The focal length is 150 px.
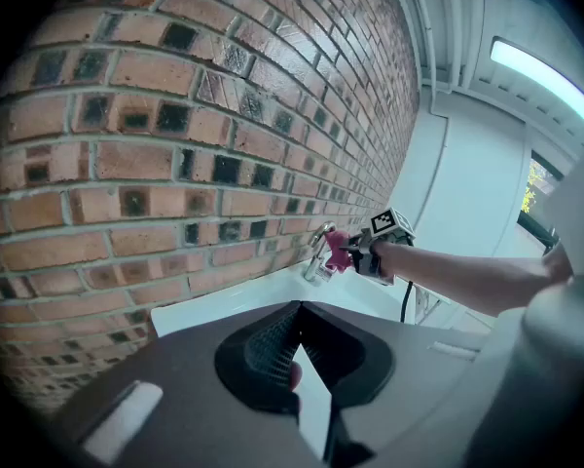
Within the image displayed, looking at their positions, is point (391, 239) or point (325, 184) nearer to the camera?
point (391, 239)

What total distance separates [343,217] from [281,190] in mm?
433

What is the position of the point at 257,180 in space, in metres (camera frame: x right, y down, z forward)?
(-0.069, -0.105, 0.279)

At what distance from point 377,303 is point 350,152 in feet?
2.096

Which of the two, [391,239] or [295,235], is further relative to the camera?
[295,235]

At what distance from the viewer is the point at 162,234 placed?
0.194m

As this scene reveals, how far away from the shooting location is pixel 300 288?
19.20 inches

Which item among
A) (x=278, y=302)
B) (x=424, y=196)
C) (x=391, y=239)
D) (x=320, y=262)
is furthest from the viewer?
(x=424, y=196)

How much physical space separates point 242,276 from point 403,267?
37.4 cm

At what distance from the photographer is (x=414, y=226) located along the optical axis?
4.094ft

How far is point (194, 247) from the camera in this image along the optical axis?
24.7 centimetres

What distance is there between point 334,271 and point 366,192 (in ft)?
1.709

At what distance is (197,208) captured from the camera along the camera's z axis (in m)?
0.221

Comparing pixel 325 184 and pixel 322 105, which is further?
pixel 325 184

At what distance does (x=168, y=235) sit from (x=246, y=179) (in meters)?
0.168

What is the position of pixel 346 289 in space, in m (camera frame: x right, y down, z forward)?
(0.234, 0.237, 0.583)

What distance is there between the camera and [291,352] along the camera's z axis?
0.296 ft

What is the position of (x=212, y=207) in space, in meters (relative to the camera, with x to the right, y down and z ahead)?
(-0.140, -0.047, 0.240)

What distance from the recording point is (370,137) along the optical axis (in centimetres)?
51.0

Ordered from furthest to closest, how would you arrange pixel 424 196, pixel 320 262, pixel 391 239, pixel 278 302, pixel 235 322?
pixel 424 196, pixel 320 262, pixel 278 302, pixel 391 239, pixel 235 322

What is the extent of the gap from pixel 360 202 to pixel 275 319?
80.7 cm

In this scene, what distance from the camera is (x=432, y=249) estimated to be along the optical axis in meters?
1.140

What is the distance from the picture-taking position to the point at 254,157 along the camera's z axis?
249 millimetres
